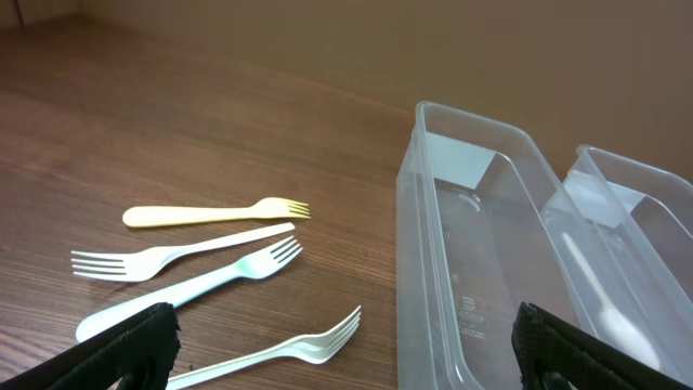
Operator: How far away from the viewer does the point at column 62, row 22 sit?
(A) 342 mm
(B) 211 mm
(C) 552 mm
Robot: (C)
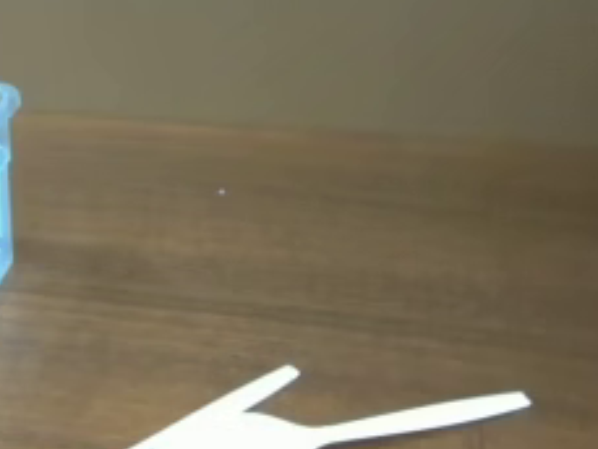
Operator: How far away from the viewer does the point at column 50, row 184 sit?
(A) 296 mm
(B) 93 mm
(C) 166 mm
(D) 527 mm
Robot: (D)
